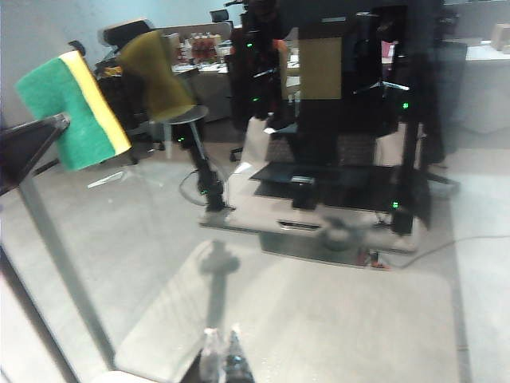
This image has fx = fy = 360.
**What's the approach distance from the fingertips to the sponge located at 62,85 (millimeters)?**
284

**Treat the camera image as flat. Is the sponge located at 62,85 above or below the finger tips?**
above

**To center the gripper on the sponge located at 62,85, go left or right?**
left

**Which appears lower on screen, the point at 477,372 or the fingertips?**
the point at 477,372

